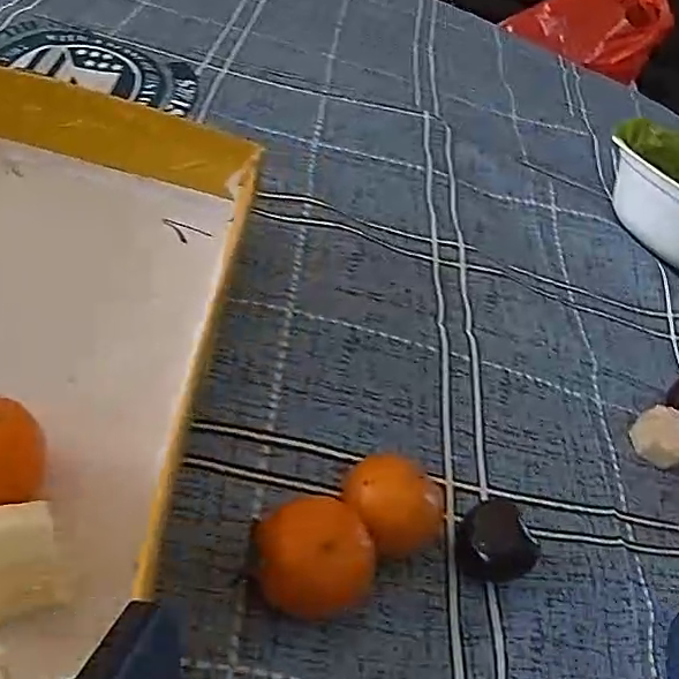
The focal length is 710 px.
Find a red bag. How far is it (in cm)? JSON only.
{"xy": [594, 14], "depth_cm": 103.6}
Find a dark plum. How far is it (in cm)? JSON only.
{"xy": [493, 540], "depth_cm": 24.0}
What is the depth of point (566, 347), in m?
0.35
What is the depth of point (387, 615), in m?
0.23
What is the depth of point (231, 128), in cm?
37.2
